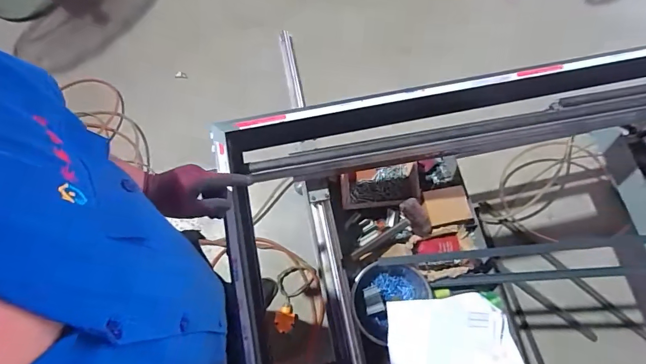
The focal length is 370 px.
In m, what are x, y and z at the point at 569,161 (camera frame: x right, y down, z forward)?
(1.236, -0.102, 1.851)

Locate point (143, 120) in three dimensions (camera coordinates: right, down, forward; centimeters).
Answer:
(-105.0, -35.8, 215.5)

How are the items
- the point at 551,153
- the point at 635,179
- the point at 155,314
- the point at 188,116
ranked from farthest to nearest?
the point at 188,116 > the point at 551,153 > the point at 635,179 > the point at 155,314

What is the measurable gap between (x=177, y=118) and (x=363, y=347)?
1.785 m

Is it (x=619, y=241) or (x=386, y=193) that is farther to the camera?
(x=619, y=241)

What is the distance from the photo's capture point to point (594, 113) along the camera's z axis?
35.40 inches

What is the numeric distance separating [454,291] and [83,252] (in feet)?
3.255

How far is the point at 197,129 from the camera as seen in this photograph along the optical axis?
7.335 ft

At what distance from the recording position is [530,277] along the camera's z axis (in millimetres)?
1009

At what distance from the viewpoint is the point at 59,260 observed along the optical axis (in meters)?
0.246

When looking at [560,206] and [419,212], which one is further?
[560,206]

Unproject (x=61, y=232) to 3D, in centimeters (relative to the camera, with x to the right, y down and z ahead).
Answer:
(-18.2, 3.5, 25.6)

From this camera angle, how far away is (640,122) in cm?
123.6

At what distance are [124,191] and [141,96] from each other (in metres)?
2.086

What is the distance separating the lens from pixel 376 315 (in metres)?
1.021

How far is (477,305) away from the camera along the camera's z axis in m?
0.981

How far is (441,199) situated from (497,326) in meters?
0.366

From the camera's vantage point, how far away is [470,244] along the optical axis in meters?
1.098

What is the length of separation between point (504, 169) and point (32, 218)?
188.6cm

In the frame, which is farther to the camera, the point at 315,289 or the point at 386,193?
the point at 315,289

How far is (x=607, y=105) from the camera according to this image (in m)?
0.899

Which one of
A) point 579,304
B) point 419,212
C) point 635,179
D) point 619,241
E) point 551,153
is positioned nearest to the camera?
point 419,212

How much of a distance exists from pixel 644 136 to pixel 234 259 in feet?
4.401
